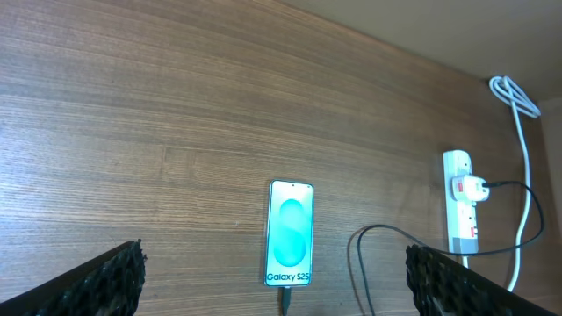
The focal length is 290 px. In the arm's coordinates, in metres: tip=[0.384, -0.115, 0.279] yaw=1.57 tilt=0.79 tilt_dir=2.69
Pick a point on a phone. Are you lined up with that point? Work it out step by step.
Phone: pixel (291, 194)
Spot straight below the gripper: (185, 235)
Error right in the picture ≈ 0.145 m
Error up in the picture ≈ 0.059 m
Picture right, in the arm's axes = (cos(yaw), sin(yaw)) = (cos(1.57), sin(1.57)) = (0.001, 1.000)
Picture up, in the arm's axes = (-sin(yaw), cos(yaw)) = (-1.000, 0.001)
Move = error right · picture right + error up · picture up = 0.145 · (0.001, 1.000) + 0.059 · (-1.000, 0.001) = (-0.059, 0.145) m
Goal = tip + move = (0.384, -0.115) + (-0.059, 0.145) = (0.325, 0.030) m
Length of the move = √((-0.059)² + 0.145²) = 0.157 m
Lined up (within 0.02 m)? 0.157 ≥ 0.02, so no
